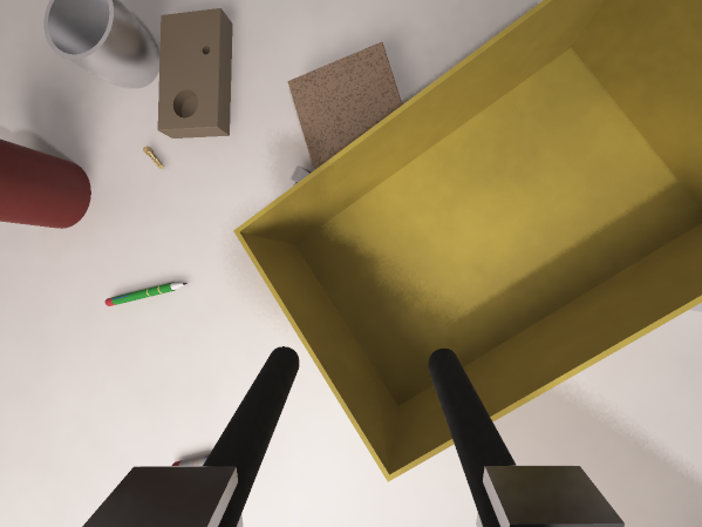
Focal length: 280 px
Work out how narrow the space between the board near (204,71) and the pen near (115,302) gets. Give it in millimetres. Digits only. 148
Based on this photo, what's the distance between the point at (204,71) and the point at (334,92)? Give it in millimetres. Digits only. 137
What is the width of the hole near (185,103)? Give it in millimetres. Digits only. 27
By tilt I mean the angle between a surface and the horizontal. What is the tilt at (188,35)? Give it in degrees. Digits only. 0
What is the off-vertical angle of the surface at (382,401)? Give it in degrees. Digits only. 0
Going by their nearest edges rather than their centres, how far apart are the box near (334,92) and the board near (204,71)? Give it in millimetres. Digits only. 73
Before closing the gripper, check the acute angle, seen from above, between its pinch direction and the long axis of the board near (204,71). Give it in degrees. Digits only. 90
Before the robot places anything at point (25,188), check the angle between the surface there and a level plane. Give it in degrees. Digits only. 90
